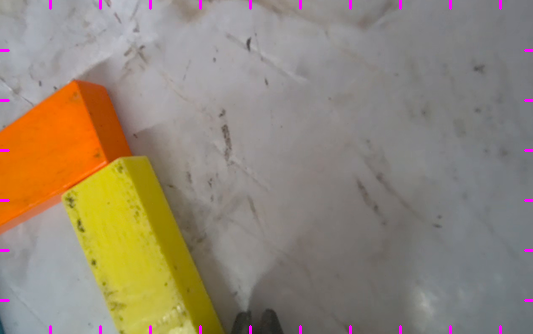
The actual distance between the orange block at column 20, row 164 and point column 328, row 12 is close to 114mm.
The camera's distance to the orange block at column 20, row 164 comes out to 97mm.
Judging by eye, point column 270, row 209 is 94mm from the camera.
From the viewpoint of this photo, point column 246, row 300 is 98mm away.
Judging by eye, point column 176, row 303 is 88mm from the camera.
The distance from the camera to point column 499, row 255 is 82mm.
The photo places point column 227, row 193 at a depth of 97mm.
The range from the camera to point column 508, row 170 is 80mm.
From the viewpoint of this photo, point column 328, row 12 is 86mm away.
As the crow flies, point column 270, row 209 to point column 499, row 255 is 66mm.
